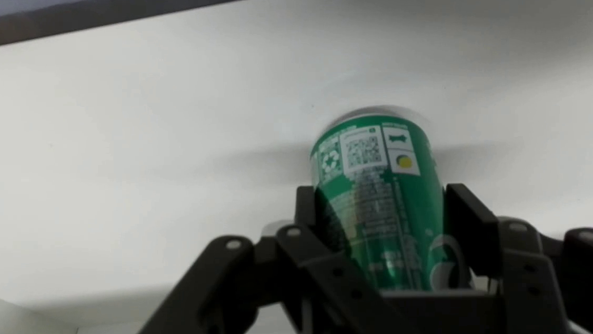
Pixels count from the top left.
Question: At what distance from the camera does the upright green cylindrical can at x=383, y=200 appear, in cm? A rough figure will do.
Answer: 14

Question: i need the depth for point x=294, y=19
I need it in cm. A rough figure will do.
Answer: 14

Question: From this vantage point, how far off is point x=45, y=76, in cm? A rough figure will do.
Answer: 15

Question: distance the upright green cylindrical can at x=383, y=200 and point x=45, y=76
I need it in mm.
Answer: 138

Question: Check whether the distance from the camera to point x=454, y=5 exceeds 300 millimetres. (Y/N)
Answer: N.

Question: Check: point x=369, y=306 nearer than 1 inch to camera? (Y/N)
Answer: N.

